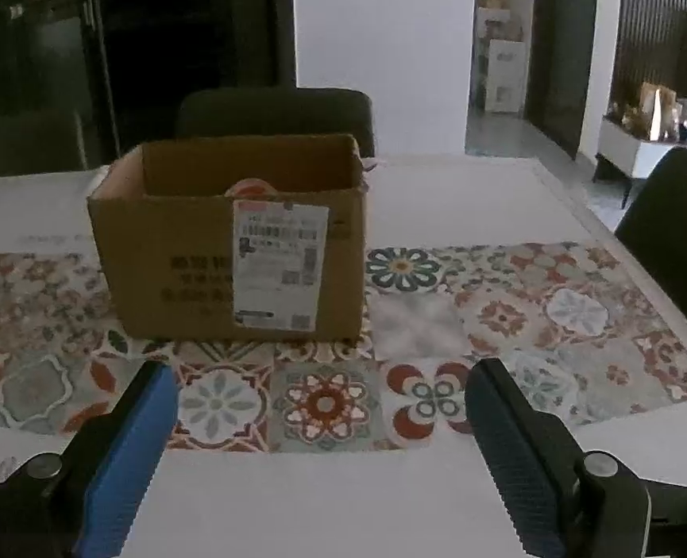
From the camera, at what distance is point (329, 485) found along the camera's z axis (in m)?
0.33

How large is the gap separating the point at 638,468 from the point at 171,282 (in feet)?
1.41

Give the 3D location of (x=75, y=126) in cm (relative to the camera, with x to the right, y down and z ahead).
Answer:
(-53.0, -29.3, 82.9)

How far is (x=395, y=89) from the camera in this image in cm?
156.9

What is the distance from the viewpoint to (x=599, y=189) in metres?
2.50

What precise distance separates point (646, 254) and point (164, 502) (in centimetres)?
65.4

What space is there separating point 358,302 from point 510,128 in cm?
337.4

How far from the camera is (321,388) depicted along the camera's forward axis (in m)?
0.41

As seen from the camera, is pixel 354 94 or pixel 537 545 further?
pixel 354 94

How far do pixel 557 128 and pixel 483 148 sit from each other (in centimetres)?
71.2

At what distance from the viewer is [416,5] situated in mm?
1404

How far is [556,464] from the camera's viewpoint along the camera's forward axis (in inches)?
3.18

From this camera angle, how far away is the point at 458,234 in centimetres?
62.5

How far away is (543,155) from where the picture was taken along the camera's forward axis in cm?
291.5

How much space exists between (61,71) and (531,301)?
1842 mm

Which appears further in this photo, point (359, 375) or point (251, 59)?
point (251, 59)

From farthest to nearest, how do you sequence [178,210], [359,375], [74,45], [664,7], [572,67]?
[572,67]
[664,7]
[74,45]
[359,375]
[178,210]

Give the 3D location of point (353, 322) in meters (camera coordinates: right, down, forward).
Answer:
(0.009, 0.040, 0.445)

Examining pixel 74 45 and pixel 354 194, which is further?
pixel 74 45

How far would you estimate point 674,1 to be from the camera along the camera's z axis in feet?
6.46

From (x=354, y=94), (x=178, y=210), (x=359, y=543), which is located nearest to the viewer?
(x=359, y=543)

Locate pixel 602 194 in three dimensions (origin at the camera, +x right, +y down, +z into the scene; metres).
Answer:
(1.457, -0.442, 2.448)

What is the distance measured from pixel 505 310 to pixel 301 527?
0.31 metres
